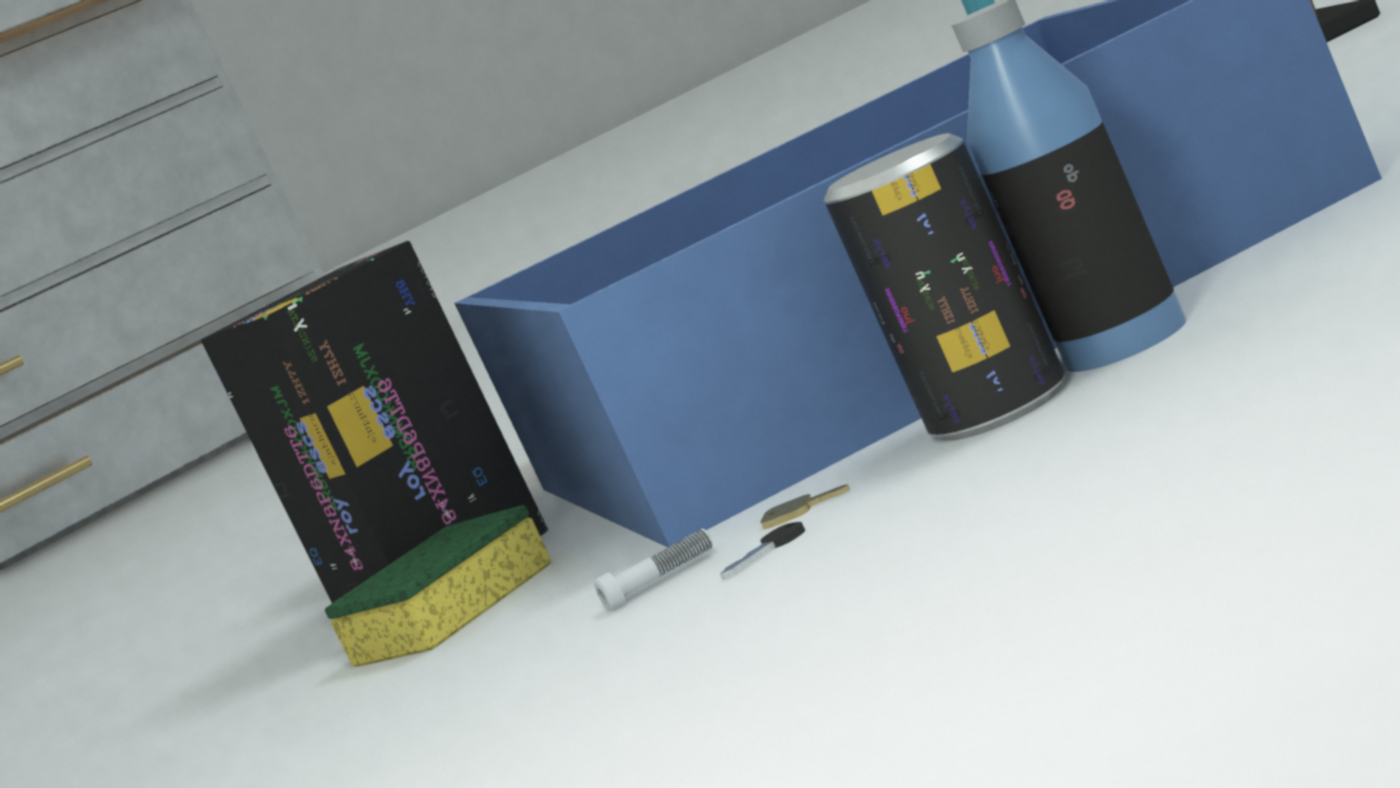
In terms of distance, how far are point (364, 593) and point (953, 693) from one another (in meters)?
0.47

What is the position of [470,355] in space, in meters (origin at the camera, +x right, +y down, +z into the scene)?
(-0.215, -0.036, 2.224)

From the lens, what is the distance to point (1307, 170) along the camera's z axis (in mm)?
1159

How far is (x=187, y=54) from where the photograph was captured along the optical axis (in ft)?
7.88

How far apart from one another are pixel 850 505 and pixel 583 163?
140.75 inches

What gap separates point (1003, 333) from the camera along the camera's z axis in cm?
102.1

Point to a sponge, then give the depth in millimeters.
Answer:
(438,587), 1113 millimeters

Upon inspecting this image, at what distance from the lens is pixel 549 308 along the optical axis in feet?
3.61

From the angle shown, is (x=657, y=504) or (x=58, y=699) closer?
(x=657, y=504)

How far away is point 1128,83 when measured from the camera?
113.3 centimetres

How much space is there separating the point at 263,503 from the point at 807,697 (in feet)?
3.76

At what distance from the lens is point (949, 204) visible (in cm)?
101.2

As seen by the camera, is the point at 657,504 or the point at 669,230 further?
the point at 669,230

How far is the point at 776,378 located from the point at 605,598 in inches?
5.54

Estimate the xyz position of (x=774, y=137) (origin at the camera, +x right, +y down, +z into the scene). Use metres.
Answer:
(0.097, -0.334, 3.096)

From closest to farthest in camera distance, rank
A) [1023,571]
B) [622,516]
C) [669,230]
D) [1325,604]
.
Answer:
[1325,604] < [1023,571] < [622,516] < [669,230]

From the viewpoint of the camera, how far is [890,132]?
55.55 inches

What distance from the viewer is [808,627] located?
2.842 feet
